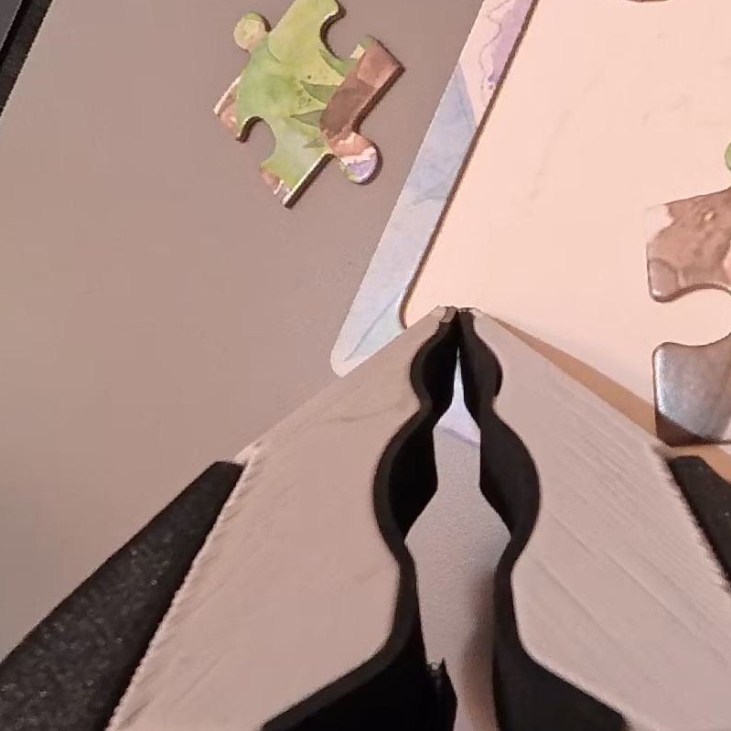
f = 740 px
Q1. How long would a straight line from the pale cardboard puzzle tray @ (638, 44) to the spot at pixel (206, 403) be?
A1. Approximately 13.4 cm

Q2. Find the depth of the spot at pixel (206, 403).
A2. Approximately 20.1 cm

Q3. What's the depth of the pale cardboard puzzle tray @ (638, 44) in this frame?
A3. Approximately 14.5 cm

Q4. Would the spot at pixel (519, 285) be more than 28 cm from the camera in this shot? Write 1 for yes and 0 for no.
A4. 0

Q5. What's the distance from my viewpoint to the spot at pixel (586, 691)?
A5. Approximately 6.4 cm

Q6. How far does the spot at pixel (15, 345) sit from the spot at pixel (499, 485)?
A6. Approximately 20.6 cm

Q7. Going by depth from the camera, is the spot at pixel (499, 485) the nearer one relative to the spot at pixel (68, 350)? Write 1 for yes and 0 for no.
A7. 1

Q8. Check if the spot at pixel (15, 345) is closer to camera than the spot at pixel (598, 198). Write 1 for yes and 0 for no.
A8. 0

